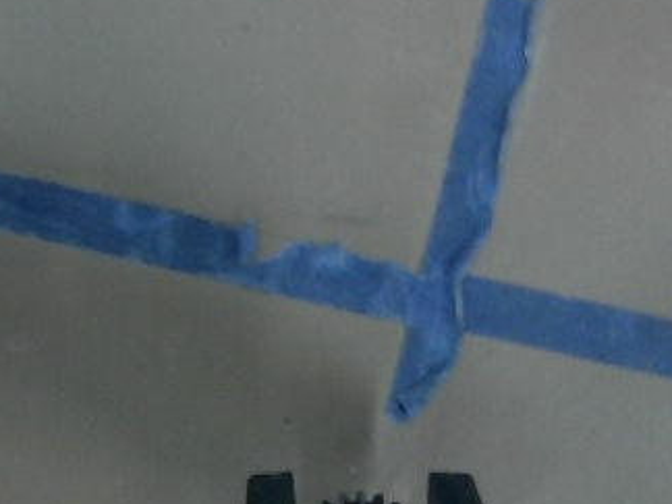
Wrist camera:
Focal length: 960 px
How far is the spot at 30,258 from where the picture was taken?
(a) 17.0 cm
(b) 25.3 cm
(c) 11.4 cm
(a) 17.0 cm
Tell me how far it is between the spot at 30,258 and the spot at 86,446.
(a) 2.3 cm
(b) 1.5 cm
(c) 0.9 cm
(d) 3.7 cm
(d) 3.7 cm
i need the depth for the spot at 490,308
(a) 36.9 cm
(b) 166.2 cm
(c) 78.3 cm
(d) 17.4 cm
(d) 17.4 cm
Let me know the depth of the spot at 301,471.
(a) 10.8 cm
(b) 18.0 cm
(b) 18.0 cm
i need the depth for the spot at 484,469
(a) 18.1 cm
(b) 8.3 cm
(a) 18.1 cm
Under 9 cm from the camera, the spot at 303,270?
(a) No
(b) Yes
(a) No
